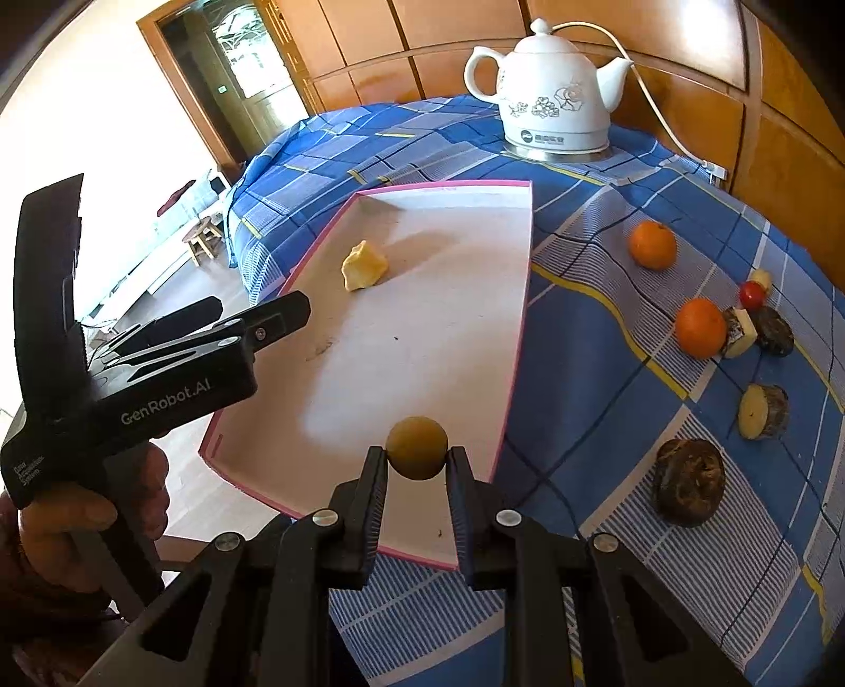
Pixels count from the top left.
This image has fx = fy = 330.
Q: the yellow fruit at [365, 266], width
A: 3.7 cm
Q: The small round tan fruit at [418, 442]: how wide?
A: 2.1 cm
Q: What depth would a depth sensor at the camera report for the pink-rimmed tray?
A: 20.9 cm
